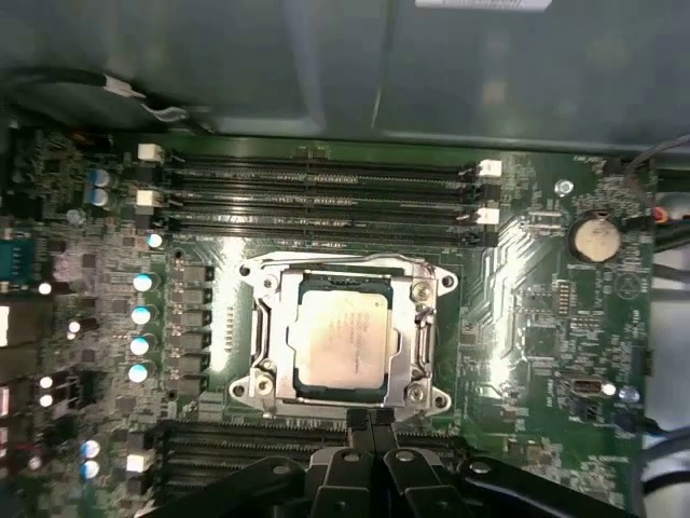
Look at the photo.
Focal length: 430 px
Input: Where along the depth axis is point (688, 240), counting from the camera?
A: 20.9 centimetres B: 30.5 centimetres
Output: A
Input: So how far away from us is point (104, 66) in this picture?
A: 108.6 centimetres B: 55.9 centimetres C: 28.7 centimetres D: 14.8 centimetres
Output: D
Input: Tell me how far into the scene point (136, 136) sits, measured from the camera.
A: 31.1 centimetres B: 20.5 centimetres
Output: B
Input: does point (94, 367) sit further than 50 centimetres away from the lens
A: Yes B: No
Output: B
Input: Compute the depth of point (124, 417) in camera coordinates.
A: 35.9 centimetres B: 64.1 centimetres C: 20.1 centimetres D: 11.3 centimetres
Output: C
